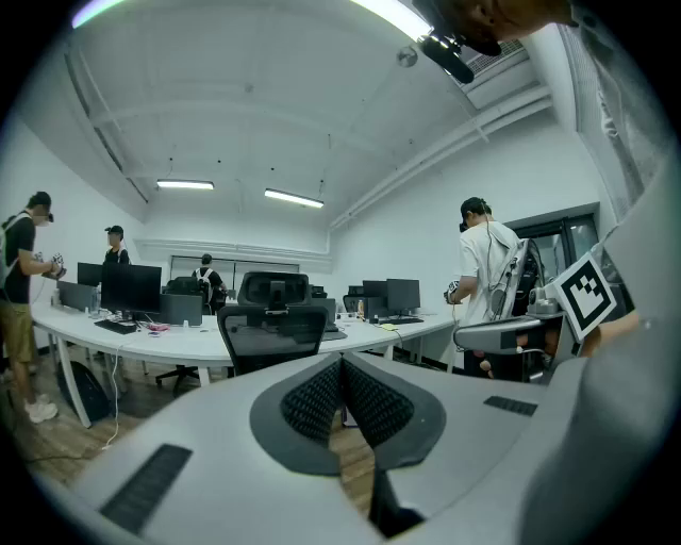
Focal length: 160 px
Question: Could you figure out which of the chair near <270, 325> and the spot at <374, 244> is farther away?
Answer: the spot at <374, 244>

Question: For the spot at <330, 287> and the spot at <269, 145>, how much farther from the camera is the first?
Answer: 254 cm

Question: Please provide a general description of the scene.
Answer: The photograph shows a bright indoor office with white walls, long pale desks, computer monitors and black office chairs. Several people wearing dark caps are standing around the room. Parts of a gripper occupy the foreground.

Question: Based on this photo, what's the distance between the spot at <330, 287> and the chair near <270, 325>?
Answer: 410 cm

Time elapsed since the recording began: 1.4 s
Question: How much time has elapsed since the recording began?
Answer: The elapsed time since the recording began is 1.4 s.

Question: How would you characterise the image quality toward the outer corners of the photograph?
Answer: The outer corners are dark, as the wide-angle view fades to black there.

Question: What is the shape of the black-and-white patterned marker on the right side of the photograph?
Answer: The marker is square in shape.

